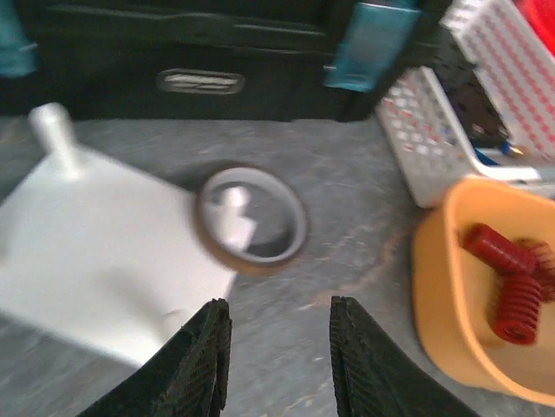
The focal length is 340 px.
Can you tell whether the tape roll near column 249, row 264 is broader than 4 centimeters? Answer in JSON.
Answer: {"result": true}
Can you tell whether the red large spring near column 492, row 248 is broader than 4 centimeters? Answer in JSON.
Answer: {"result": false}
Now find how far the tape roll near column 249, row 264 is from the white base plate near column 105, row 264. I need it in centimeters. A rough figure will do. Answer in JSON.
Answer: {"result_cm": 10}
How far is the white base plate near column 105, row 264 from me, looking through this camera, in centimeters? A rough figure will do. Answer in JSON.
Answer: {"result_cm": 22}
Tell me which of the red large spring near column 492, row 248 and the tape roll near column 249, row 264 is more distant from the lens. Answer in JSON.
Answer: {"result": "red large spring"}
